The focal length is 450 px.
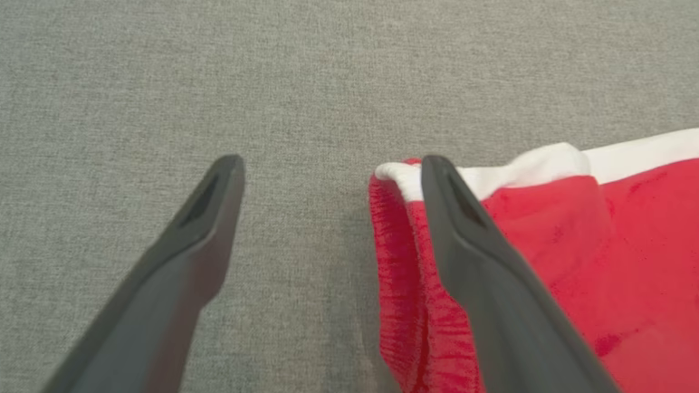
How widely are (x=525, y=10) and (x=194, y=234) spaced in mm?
265

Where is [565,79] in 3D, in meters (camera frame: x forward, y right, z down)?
(0.255, 0.124, -0.068)

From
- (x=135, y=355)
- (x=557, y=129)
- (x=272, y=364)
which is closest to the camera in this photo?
(x=135, y=355)

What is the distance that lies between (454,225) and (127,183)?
0.163 metres

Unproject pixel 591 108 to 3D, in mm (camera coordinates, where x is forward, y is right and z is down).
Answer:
(251, 135, -50)

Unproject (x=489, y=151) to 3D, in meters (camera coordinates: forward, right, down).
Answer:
(0.230, 0.071, -0.023)

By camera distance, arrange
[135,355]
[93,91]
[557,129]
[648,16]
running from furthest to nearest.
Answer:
[648,16] > [557,129] > [93,91] > [135,355]

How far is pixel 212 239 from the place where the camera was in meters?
0.083

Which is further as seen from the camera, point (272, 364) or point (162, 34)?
point (162, 34)

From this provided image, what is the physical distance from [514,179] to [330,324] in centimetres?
9.6

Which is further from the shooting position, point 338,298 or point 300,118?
point 300,118

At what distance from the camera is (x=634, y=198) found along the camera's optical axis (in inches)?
9.01

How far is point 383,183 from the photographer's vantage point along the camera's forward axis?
16.1cm

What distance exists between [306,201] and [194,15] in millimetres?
123

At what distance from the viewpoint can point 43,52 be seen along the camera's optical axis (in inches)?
8.25

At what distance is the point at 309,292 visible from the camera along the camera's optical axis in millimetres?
196

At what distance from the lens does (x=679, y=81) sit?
0.888 ft

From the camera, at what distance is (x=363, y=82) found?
0.231m

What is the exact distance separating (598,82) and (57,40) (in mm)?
302

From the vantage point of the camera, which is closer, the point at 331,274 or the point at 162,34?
the point at 331,274

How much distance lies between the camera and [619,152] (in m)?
0.236

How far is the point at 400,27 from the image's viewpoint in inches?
9.76

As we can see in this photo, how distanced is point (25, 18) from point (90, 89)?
0.063 m
